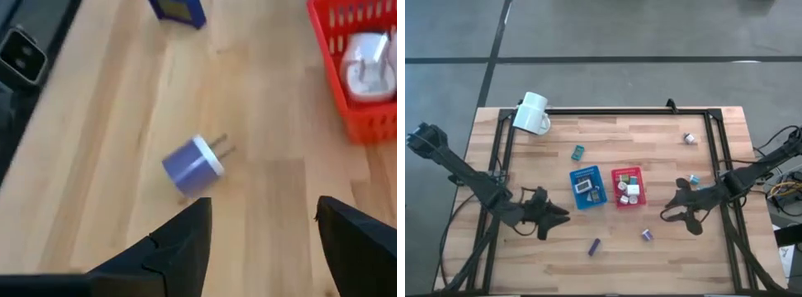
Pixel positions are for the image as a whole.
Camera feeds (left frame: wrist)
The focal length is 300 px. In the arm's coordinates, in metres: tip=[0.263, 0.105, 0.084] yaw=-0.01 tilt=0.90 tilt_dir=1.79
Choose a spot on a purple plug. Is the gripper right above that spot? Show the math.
Purple plug: at (191, 164)
Going straight down, the gripper lands at: (300, 264)
Error right in the picture ≈ -0.066 m
Error up in the picture ≈ 0.063 m
Picture right, in the arm's axes = (cos(yaw), sin(yaw)) = (cos(-0.01), sin(-0.01)) = (1.000, -0.010)
Picture up, in the arm's axes = (-sin(yaw), cos(yaw)) = (0.010, 1.000)
Move = error right × picture right + error up × picture up = -0.066 × (1.000, -0.010) + 0.063 × (0.010, 1.000) = (-0.065, 0.064) m
New position = tip + move = (0.263, 0.105) + (-0.065, 0.064) = (0.198, 0.169) m
Length of the move = √((-0.065)² + 0.064²) = 0.091 m
Lined up (within 0.02 m)? 0.091 ≥ 0.02, so no
